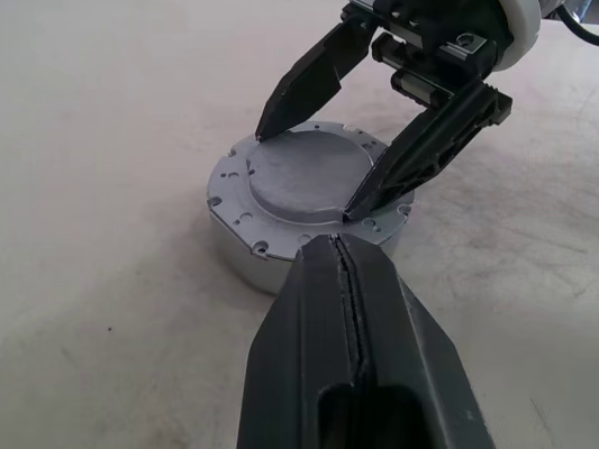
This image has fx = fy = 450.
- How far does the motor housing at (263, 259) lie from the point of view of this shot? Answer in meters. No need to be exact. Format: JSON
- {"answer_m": 0.18}
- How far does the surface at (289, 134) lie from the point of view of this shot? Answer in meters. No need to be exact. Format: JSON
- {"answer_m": 0.23}
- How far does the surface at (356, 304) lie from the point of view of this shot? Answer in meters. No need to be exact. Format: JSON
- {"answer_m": 0.07}
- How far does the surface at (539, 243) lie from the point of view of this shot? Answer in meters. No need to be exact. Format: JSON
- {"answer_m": 0.23}
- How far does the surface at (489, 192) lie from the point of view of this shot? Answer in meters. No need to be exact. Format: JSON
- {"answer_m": 0.26}
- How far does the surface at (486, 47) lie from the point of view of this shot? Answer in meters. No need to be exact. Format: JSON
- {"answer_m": 0.17}
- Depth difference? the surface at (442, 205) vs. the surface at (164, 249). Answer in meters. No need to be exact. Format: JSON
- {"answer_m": 0.03}
